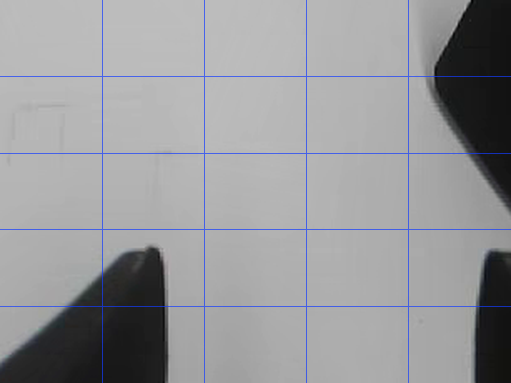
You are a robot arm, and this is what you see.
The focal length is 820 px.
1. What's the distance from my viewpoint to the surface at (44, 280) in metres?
0.38
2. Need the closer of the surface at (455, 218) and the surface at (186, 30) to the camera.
surface at (455, 218)
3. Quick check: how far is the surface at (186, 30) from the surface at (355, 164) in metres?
0.14
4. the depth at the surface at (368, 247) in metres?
0.39
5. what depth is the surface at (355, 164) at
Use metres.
0.42
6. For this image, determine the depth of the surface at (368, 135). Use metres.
0.43
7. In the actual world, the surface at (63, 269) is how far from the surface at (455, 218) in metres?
0.19
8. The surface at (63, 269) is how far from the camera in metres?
0.38
